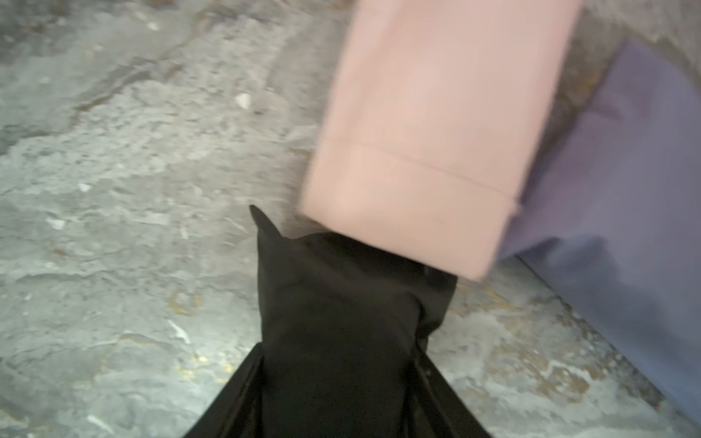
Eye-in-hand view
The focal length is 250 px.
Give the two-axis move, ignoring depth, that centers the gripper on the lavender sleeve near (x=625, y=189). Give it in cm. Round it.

9cm to the right, 6cm up

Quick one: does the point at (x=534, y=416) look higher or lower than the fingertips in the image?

lower

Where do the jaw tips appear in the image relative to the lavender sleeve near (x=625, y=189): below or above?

below

